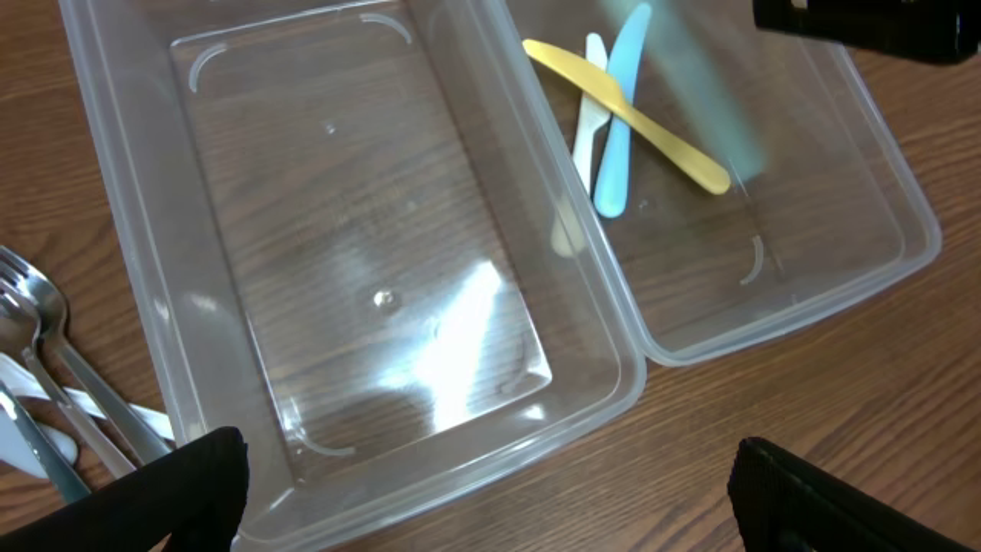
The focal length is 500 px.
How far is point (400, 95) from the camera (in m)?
0.34
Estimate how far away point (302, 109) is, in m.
0.32
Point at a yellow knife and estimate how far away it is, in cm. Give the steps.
Position in the image: (560, 60)
Opposite edges: (537, 41), (729, 186)
Span in pixels = √((729 − 537)² + (186 − 41)²) = 241 px
Actual span ≈ 16.9 cm
Distance from the camera = focal length × actual span / span in pixels = 500 × 16.9 / 241 = 35.1 cm
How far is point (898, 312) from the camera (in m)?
0.36
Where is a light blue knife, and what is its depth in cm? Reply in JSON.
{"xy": [629, 48], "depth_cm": 36.6}
